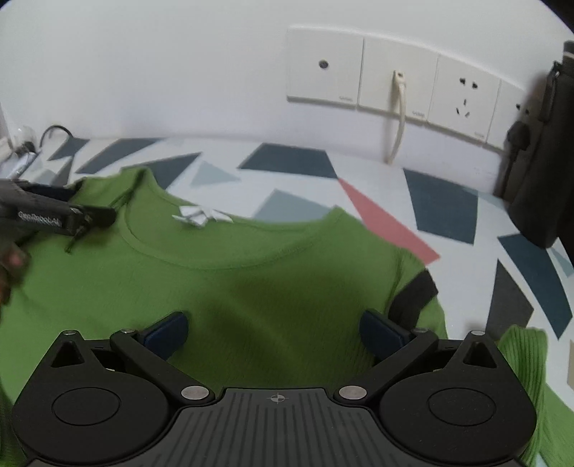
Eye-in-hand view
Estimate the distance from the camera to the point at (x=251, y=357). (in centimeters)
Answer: 13.8 cm.
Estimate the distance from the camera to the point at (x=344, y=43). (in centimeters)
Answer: 22.4 cm.
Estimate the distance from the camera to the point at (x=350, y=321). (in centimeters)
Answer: 15.2 cm.
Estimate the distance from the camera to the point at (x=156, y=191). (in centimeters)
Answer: 25.1 cm.
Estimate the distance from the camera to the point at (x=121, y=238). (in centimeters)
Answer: 20.3 cm.
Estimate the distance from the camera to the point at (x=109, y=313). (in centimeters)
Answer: 15.4 cm.
